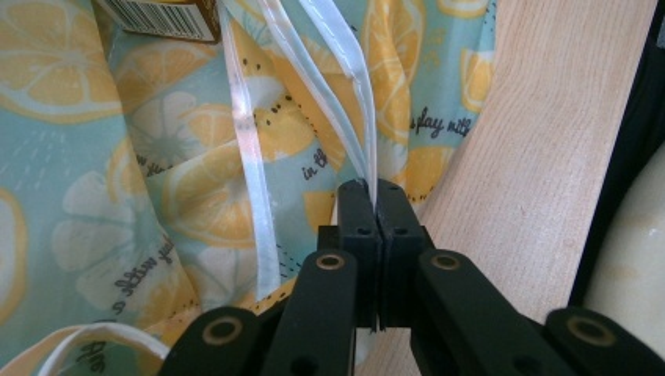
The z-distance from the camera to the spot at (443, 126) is 0.118 m.
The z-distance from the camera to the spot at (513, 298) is 0.123 m.
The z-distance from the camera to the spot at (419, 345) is 0.074 m.
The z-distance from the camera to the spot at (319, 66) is 0.099 m.
